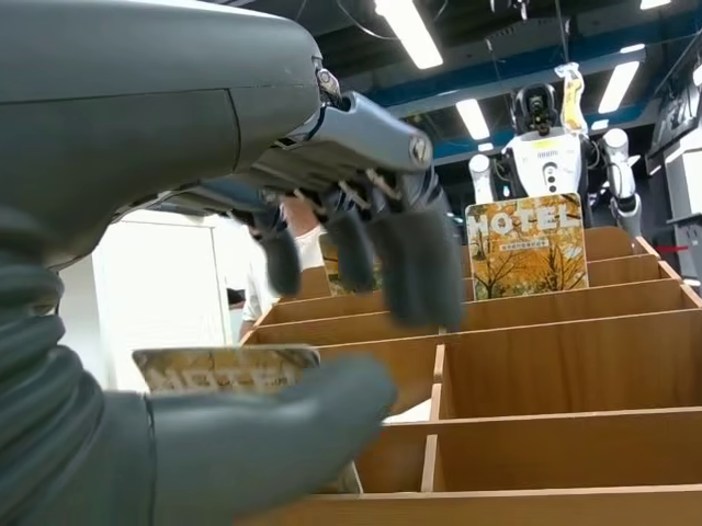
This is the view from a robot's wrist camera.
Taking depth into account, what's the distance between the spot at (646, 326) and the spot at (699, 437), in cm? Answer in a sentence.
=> It's about 4.9 cm.
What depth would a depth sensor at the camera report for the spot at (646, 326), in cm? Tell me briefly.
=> Close to 15.5 cm.
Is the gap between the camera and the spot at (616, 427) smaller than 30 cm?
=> yes
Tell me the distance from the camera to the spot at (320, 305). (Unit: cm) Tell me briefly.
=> About 24.4 cm from the camera.
